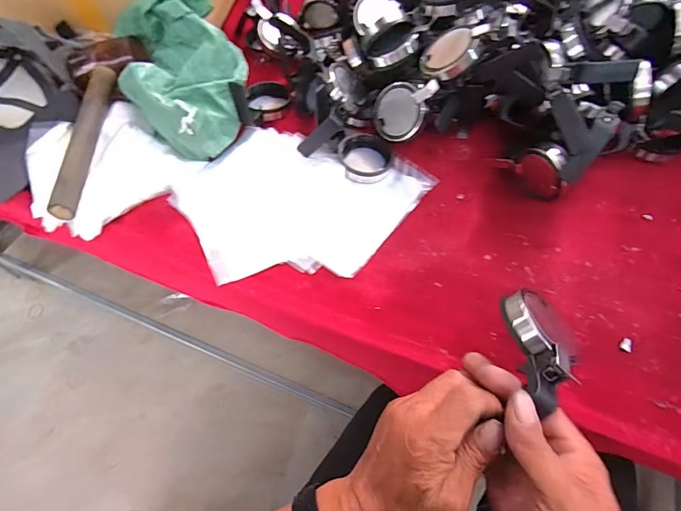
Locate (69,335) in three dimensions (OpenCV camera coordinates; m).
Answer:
(-0.785, 0.230, 1.125)

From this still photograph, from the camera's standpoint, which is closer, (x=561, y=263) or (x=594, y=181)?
(x=561, y=263)

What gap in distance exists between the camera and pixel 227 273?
0.438 meters

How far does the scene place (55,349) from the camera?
1.105 m

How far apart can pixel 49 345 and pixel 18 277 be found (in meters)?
0.343

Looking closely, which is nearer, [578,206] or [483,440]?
[483,440]

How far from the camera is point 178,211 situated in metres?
0.481

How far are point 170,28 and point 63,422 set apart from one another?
1.042 meters

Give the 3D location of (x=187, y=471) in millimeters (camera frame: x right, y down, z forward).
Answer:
(-360, 508, 916)

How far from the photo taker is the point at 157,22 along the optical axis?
51.6 centimetres

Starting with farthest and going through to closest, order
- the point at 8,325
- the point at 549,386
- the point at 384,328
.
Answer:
the point at 8,325 → the point at 384,328 → the point at 549,386

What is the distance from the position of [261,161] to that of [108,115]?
20.8 centimetres

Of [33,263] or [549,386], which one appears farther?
[33,263]

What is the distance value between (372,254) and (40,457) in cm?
103.7

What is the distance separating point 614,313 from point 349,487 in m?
0.323

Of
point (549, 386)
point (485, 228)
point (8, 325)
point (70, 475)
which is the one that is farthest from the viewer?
point (8, 325)

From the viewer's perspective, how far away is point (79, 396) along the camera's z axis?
3.490 feet

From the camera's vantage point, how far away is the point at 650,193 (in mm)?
482

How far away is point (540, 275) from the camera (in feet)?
1.429

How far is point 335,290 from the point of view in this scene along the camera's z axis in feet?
1.407

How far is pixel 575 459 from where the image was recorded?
0.254 m

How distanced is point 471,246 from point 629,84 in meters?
0.248

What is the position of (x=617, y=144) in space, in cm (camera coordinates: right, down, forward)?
(33.3, -13.3, 47.4)
